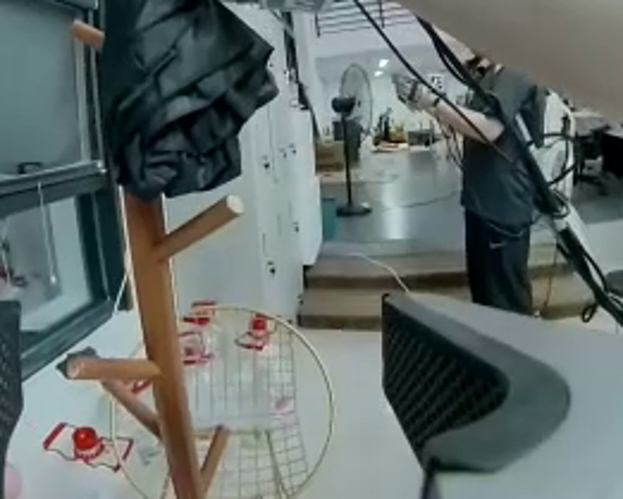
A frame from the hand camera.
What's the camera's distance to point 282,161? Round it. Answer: 181 centimeters
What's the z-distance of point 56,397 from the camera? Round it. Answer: 108 centimeters
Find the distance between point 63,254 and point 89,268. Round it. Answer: 21 centimeters
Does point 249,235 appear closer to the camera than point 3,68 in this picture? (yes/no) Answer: no
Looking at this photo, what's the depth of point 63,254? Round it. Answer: 150 centimeters
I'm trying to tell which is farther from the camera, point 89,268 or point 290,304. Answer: point 290,304
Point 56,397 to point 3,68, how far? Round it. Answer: 119 centimeters
